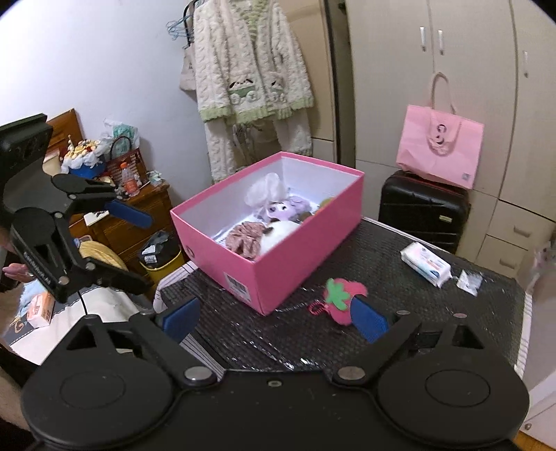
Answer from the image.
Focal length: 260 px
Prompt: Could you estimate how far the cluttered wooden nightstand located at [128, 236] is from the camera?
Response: About 113.1 centimeters.

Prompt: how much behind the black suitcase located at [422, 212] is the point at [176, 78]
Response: The point at [176, 78] is 43.4 centimeters farther back.

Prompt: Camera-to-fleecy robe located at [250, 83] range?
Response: 94.4 centimeters or so.

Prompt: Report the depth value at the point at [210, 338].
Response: It's 33.4 centimeters away.

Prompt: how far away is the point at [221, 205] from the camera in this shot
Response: I'd estimate 47.8 centimeters.

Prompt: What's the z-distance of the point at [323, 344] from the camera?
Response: Close to 31.0 centimeters.

